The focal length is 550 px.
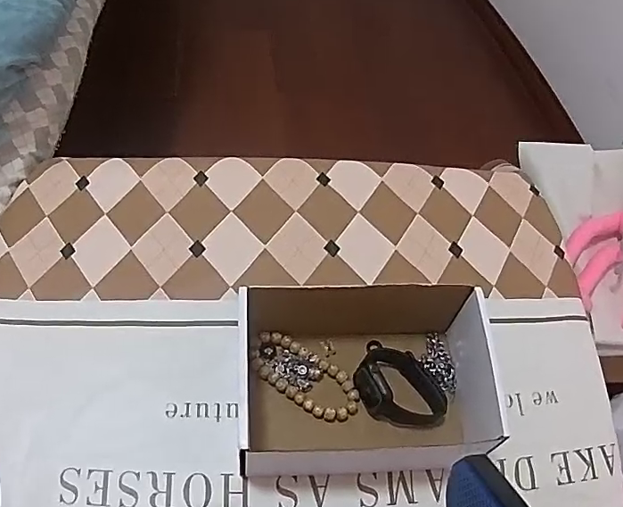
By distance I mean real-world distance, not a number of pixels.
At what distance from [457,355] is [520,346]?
73 mm

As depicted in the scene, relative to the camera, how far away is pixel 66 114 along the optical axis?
2.122 feet

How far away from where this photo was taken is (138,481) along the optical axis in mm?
358

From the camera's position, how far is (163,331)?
0.431 meters

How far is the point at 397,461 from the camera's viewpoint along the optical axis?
1.165ft

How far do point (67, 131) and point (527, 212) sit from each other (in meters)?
1.058

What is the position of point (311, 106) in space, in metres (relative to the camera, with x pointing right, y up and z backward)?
(0.007, 0.360, -1.318)

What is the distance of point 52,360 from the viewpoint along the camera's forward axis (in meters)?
0.403

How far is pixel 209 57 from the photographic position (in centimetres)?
140.6

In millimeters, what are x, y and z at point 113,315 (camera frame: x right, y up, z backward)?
(-165, -51, -434)

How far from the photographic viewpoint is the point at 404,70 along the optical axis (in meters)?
1.457

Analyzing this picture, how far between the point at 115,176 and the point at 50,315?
0.165 meters

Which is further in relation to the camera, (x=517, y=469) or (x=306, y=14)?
(x=306, y=14)

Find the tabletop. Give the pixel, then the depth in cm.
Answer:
(126, 407), 39.0 cm

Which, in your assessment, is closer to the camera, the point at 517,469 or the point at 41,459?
the point at 41,459

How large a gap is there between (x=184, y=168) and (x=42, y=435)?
29.3 centimetres

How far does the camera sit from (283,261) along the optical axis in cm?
48.4

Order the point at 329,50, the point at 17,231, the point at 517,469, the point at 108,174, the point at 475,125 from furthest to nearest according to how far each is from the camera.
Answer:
1. the point at 329,50
2. the point at 475,125
3. the point at 108,174
4. the point at 17,231
5. the point at 517,469
